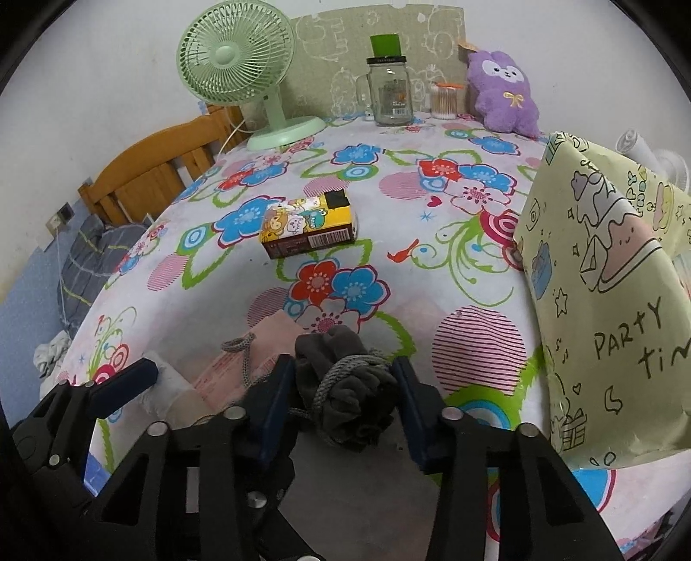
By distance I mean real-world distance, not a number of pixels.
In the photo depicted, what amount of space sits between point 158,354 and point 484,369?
0.227 m

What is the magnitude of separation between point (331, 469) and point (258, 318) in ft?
0.360

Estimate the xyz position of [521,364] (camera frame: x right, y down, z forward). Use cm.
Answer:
(9.9, 3.8, 12.1)

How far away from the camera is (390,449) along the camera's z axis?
110 millimetres

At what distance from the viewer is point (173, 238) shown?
0.927 ft

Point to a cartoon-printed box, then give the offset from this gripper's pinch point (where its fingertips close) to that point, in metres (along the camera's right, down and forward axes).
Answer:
(309, 233), offset (-0.027, -0.083, 0.065)

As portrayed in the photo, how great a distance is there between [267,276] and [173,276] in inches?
4.59

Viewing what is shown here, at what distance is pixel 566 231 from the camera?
0.090 meters

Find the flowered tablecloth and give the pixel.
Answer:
[242,281]

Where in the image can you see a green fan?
(242, 65)

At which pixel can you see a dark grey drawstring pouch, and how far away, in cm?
[346, 389], 9.8 cm

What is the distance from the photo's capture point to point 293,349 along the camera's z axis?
0.146 m

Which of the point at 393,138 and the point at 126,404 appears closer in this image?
the point at 126,404

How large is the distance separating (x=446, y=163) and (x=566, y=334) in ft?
0.863

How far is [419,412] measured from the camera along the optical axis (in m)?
0.079

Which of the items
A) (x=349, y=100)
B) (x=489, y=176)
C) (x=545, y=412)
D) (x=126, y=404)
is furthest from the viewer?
(x=349, y=100)

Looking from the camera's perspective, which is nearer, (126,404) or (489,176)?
(126,404)

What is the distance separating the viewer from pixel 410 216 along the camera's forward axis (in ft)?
0.715

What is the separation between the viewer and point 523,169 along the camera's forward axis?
0.258 meters

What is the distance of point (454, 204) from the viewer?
0.221 m

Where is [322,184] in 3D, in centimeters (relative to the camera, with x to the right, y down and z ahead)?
(-2.4, -12.7, 28.4)
